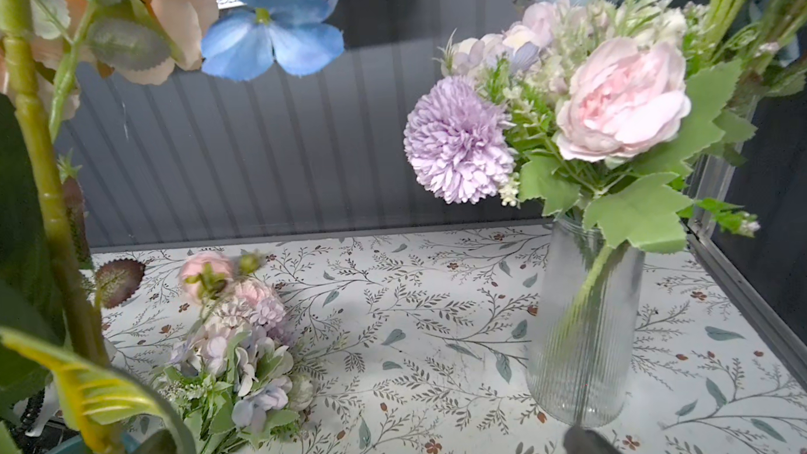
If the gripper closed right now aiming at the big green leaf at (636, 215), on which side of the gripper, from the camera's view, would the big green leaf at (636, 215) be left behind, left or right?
Right

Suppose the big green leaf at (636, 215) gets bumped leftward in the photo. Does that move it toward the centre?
Yes

